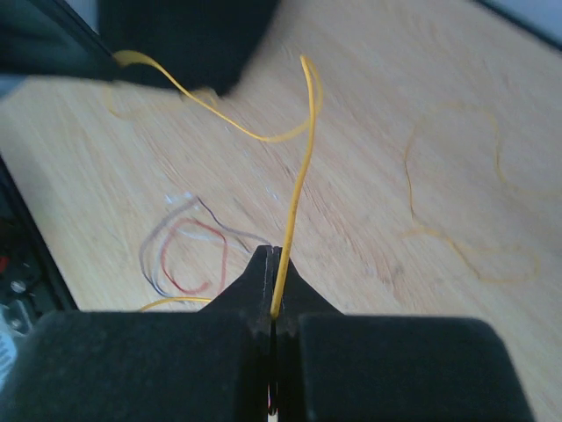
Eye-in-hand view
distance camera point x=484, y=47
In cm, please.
46cm
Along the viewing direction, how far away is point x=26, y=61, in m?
0.21m
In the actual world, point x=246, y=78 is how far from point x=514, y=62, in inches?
15in
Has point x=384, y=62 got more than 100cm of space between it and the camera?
nope
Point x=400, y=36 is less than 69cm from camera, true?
yep
